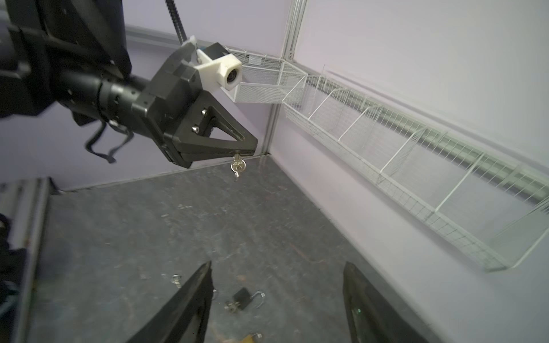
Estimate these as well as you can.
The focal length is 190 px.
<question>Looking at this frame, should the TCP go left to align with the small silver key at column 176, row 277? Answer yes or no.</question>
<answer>Yes.</answer>
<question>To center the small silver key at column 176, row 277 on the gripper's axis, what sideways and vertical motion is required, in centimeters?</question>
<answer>You'd move 22.4 cm left and 31.8 cm down.</answer>
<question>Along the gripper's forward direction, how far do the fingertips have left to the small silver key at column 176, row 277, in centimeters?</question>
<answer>Looks like 21.9 cm.</answer>
